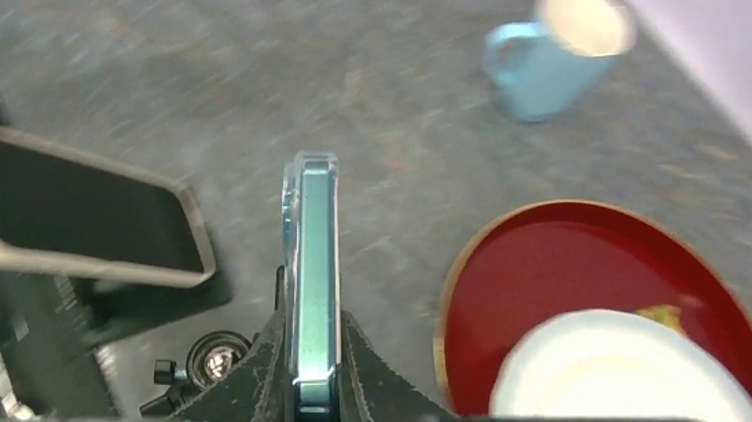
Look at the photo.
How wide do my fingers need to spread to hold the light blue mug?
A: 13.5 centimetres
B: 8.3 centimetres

B

